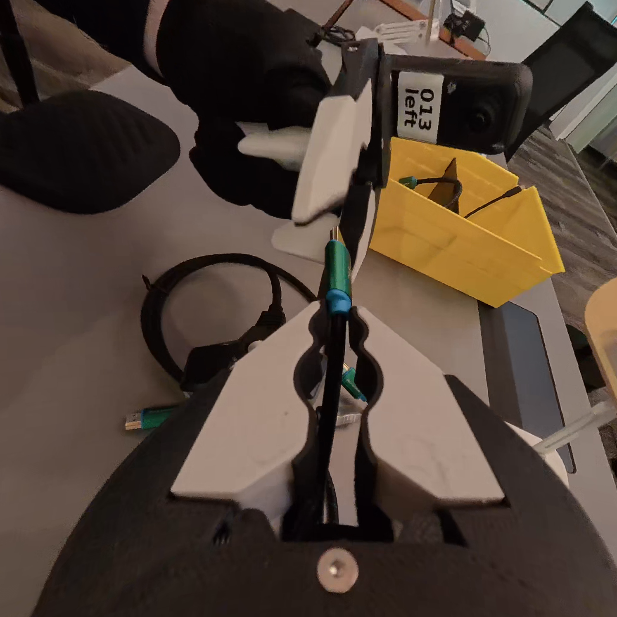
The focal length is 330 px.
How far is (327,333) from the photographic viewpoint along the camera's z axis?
13.1 centimetres

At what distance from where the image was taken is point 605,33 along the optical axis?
1.144 meters

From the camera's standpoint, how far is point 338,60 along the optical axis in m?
0.885

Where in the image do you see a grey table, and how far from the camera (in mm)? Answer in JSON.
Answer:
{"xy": [47, 288], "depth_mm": 291}

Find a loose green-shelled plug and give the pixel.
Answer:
(150, 417)

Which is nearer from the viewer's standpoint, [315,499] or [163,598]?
[163,598]

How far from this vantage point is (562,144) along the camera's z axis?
4.180 m

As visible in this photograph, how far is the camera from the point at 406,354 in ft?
0.326

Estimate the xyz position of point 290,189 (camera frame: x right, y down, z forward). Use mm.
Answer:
(-9, -72, 213)

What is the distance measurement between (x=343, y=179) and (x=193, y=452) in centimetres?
11.7

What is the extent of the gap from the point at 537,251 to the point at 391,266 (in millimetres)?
209

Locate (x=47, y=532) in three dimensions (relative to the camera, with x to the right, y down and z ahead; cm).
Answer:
(-15.3, 13.4, 19.9)

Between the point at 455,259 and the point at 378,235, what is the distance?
0.350 feet

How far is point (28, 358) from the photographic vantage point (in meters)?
0.256

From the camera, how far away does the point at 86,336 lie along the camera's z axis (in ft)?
0.909

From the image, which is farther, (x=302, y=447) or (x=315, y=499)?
(x=315, y=499)

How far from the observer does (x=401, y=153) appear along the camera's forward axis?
548 millimetres

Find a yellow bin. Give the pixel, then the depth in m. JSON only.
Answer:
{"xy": [463, 245], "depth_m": 0.412}

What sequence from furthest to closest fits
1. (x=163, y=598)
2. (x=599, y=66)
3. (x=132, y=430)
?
1. (x=599, y=66)
2. (x=132, y=430)
3. (x=163, y=598)

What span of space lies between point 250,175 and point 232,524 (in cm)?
20.1
